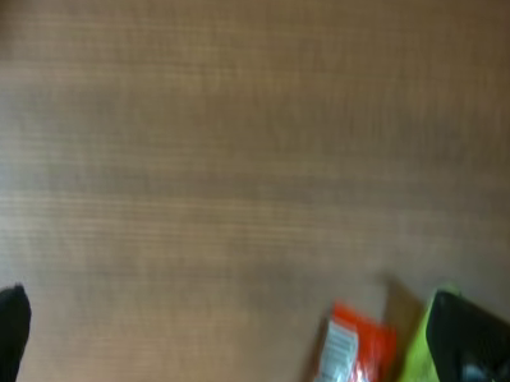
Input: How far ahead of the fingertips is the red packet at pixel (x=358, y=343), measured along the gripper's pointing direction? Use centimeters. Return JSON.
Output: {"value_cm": 7.0}
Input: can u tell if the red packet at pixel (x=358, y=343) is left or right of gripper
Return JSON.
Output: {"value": "right"}
